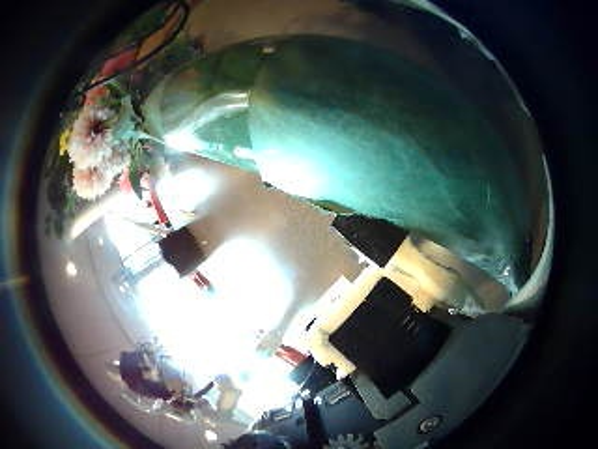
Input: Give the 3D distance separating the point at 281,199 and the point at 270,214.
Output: 0.7 inches
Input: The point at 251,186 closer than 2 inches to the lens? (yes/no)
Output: no
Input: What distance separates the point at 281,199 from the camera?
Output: 3.7 inches
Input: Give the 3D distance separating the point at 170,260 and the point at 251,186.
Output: 12.3 inches
